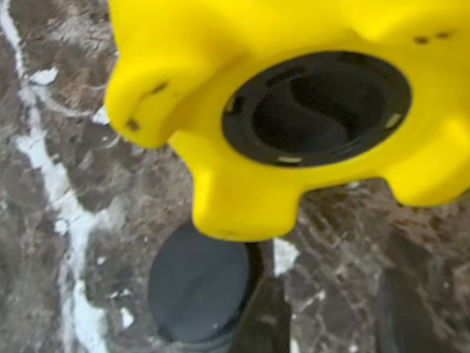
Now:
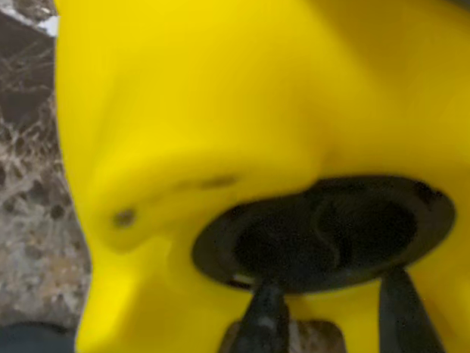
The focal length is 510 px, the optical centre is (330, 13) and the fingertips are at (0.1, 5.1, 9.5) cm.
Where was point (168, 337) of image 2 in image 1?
[254, 206]
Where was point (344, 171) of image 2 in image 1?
[269, 62]
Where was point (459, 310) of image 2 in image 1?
[451, 141]
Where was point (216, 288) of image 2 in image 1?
[272, 168]
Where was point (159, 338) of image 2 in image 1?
[247, 208]
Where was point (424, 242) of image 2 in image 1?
[396, 96]
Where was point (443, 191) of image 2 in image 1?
[361, 52]
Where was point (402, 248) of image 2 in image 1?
[384, 107]
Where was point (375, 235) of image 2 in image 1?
[366, 105]
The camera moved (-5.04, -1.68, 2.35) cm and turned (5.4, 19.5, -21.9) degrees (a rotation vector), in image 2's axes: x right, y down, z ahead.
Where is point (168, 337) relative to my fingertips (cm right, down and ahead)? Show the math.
In image 1: (254, 206)
Lens distortion: small
Without the rotation = (254, 206) rotated by (-5.4, -19.5, 21.9) degrees = (-39, 208)
Shift in x = -39 - 168 = -207 px
Pixels from centre = -39 - 330 = -369 px
Depth = (focal length * move right - pixels from centre * move ahead) / shift = (510 * (-5.04) - (-369) * 2.35) / (-207) = (-2570.4 - (-867.15)) / (-207) = -1703.25 / (-207) = 8.2 cm
Right of the camera ≈ -2.6 cm
Down from the camera ≈ 4.9 cm
Offset = (right, down, depth) - fingertips = (-2.6, 4.9, 8.2) - (0.1, 5.1, 9.5) = (-2.7, -0.2, -1.3) cm
Would closing now pinch that exact spot? maybe
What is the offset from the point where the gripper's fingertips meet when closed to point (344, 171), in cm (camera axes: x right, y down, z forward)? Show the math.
In image 1: (269, 62)
Lens distortion: small
Without the rotation = (269, 62) rotated by (-5.4, -19.5, 21.9) degrees = (54, 53)
Shift in x = 54 - 344 = -290 px
Pixels from centre = 54 - 330 = -276 px
Depth = (focal length * move right - pixels from centre * move ahead) / shift = (510 * (-5.04) - (-276) * 2.35) / (-290) = (-2570.4 - (-648.6)) / (-290) = -1921.8 / (-290) = 6.6 cm
Right of the camera ≈ 0.2 cm
Down from the camera ≈ 1.9 cm
Offset = (right, down, depth) - fingertips = (0.2, 1.9, 6.6) - (0.1, 5.1, 9.5) = (0.1, -3.2, -2.9) cm
Would closing now pinch that exact spot? no
